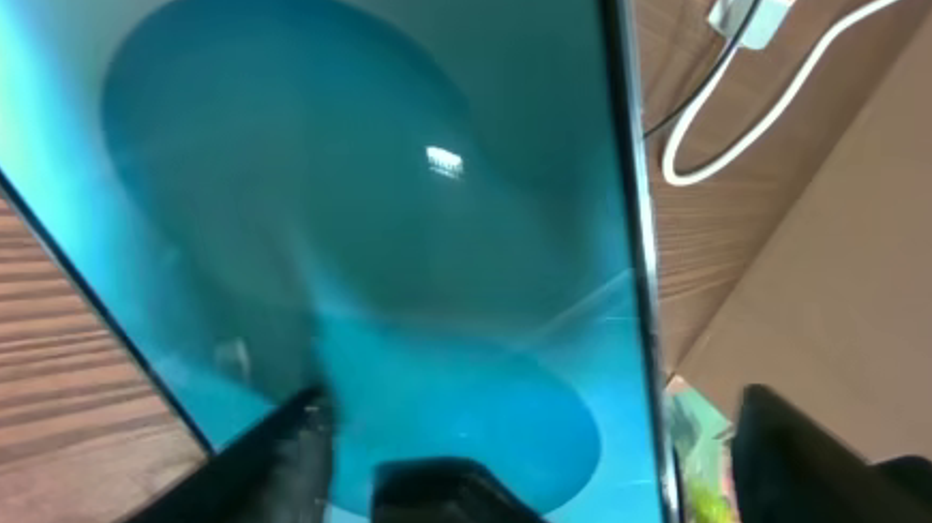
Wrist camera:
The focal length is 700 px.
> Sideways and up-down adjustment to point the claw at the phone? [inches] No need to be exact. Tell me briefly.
Adjust 1 inch to the left and 2 inches up.
